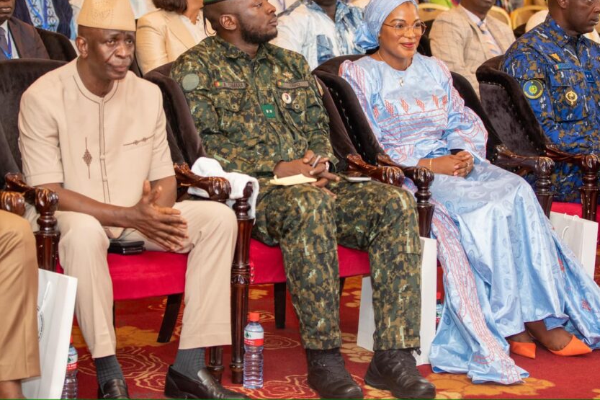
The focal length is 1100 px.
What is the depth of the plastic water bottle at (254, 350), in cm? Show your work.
Opposite edges: (254, 312), (252, 389)
Real size ≈ 25.9 cm
Apparent size = sqrt((254 - 252)^2 + (389 - 312)^2) = 77 px
Distance from the camera = focal length * real size / apparent size = 1100 * 25.9 / 77 = 370.0 cm
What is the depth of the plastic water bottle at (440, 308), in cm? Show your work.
Opposite edges: (440, 292), (437, 328)
Real size ≈ 13.7 cm
Apparent size = sqrt((440 - 437)^2 + (328 - 292)^2) = 36 px
Distance from the camera = focal length * real size / apparent size = 1100 * 13.7 / 36 = 418.6 cm
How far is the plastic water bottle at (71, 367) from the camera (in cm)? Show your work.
Opposite edges: (69, 344), (69, 398)
Real size ≈ 16.3 cm
Apparent size = 398 - 344 = 54 px
Distance from the camera = focal length * real size / apparent size = 1100 * 16.3 / 54 = 332.0 cm
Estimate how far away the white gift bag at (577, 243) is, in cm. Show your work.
Opposite edges: (549, 215), (594, 273)
Real size ≈ 29.1 cm
Apparent size = sqrt((594 - 549)^2 + (273 - 215)^2) = 73 px
Distance from the camera = focal length * real size / apparent size = 1100 * 29.1 / 73 = 438.5 cm
